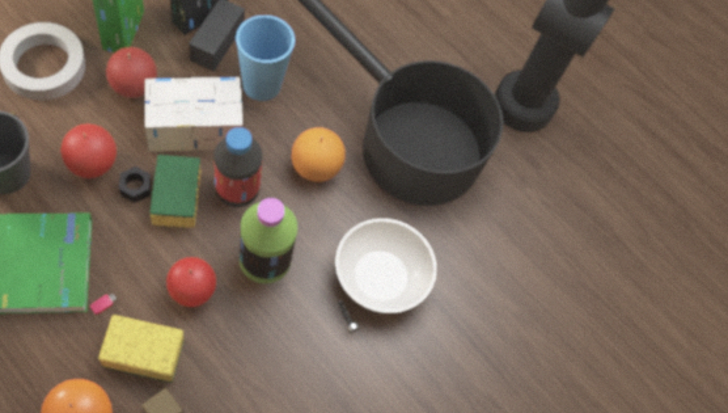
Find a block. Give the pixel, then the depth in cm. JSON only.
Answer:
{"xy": [216, 34], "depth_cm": 117.5}

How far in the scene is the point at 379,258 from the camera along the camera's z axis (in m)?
1.098

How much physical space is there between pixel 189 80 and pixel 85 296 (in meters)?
0.312

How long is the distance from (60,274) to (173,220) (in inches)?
6.03

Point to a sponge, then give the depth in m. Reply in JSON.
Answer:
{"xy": [142, 349], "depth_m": 0.965}

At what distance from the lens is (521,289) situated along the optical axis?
3.652 feet

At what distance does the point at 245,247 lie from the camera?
3.264ft

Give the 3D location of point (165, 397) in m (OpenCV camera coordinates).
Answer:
(-0.225, 0.217, 0.945)

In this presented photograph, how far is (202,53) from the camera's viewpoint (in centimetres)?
116.8

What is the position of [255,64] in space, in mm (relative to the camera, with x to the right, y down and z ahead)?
(-140, -183, 1096)

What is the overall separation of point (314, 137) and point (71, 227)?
0.329 metres

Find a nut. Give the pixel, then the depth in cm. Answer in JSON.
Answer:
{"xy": [135, 176], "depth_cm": 109.1}

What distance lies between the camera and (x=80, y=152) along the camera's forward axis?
1.040 m

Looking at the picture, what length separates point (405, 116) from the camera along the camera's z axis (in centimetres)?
120.4

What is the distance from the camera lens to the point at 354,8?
1.283 metres

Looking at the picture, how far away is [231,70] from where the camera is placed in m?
1.201
